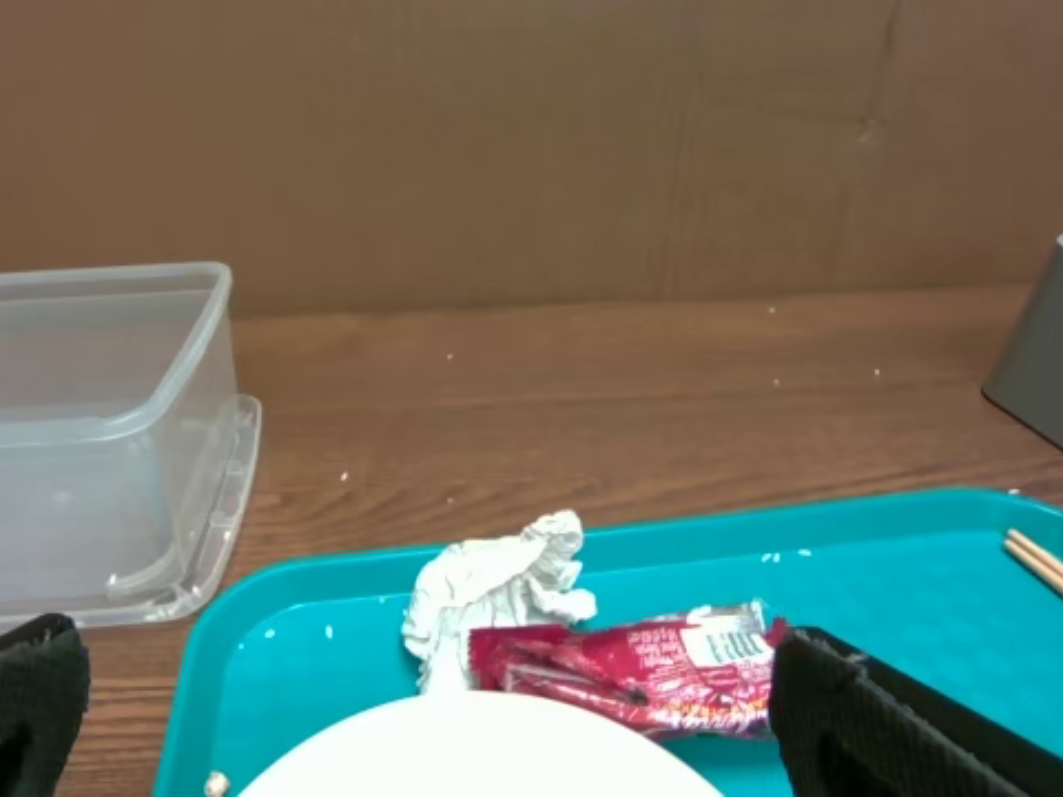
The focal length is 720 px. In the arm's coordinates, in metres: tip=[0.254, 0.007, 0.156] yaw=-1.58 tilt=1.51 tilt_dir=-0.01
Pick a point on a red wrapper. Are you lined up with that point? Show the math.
Red wrapper: at (667, 674)
Going straight down, the gripper lands: below the image
Error right in the image ≈ 0.087 m
Error up in the image ≈ 0.120 m
Image right, in the arm's axes = (cos(yaw), sin(yaw)) = (cos(-1.58), sin(-1.58)) = (-0.009, -1.000)
Image up, in the arm's axes = (-sin(yaw), cos(yaw)) = (1.000, -0.009)
Move = error right · image right + error up · image up = 0.087 · (-0.009, -1.000) + 0.120 · (1.000, -0.009) = (0.119, -0.088) m
Target = tip + move = (0.254, 0.007) + (0.119, -0.088) = (0.373, -0.081) m
Distance to move = √(0.119² + (-0.088)²) = 0.148 m
Lined up (within 0.02 m)? 0.148 ≥ 0.02, so no
